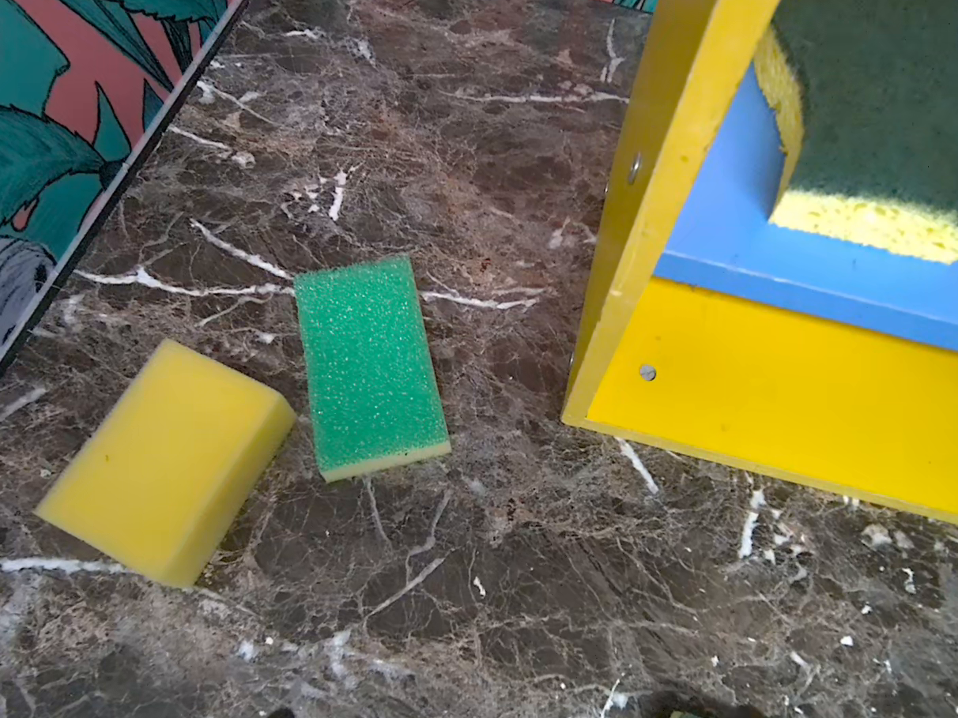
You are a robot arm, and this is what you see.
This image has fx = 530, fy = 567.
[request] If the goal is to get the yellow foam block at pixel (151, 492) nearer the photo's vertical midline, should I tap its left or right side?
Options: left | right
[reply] left
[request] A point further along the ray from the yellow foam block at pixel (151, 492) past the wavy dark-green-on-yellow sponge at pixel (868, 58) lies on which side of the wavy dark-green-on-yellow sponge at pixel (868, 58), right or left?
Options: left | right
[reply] right
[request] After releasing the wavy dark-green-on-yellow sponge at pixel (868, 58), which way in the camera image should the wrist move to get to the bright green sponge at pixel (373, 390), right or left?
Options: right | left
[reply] left
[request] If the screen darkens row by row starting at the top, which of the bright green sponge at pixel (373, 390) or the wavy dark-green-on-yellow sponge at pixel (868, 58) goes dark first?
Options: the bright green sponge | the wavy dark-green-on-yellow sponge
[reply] the wavy dark-green-on-yellow sponge
